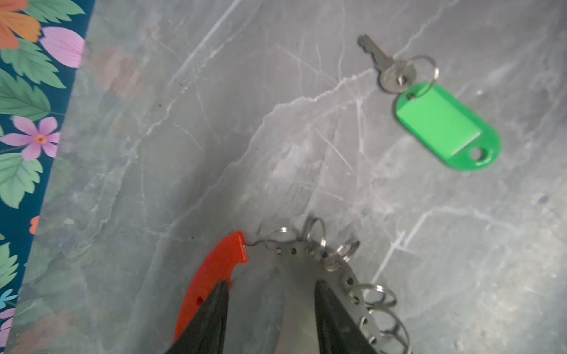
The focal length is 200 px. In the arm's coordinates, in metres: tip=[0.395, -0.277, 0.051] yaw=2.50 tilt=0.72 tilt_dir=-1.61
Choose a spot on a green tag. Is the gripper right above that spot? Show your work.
Green tag: at (459, 137)
Going straight down, the gripper lands at: (294, 271)
Gap right in the picture: about 0.085 m
Gap up in the picture: about 0.068 m
Picture right, in the arm's axes = (cos(yaw), sin(yaw)) = (cos(2.50), sin(2.50)) = (-0.801, 0.598)
Picture up, in the arm's axes = (-sin(yaw), cos(yaw)) = (-0.598, -0.801)
Move = gap right * picture right + gap up * picture up = 0.085 * (-0.801, 0.598) + 0.068 * (-0.598, -0.801) = (-0.109, -0.004) m
Goal = tip + move = (0.395, -0.277) + (-0.109, -0.004) = (0.286, -0.281) m
Distance to move = sqrt((-0.109)^2 + (-0.004)^2) = 0.109 m
Lined up (within 0.02 m)? 0.109 >= 0.02, so no
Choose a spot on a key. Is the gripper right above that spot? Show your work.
Key: at (398, 73)
Going straight down, the gripper lands at: (294, 271)
Gap right in the picture: about 0.062 m
Gap up in the picture: about 0.104 m
Picture right, in the arm's axes = (cos(yaw), sin(yaw)) = (cos(2.50), sin(2.50)) = (-0.801, 0.598)
Picture up, in the arm's axes = (-sin(yaw), cos(yaw)) = (-0.598, -0.801)
Move = gap right * picture right + gap up * picture up = 0.062 * (-0.801, 0.598) + 0.104 * (-0.598, -0.801) = (-0.112, -0.046) m
Goal = tip + move = (0.395, -0.277) + (-0.112, -0.046) = (0.283, -0.323) m
Distance to move = sqrt((-0.112)^2 + (-0.046)^2) = 0.121 m
Lined up (within 0.02 m)? 0.121 >= 0.02, so no
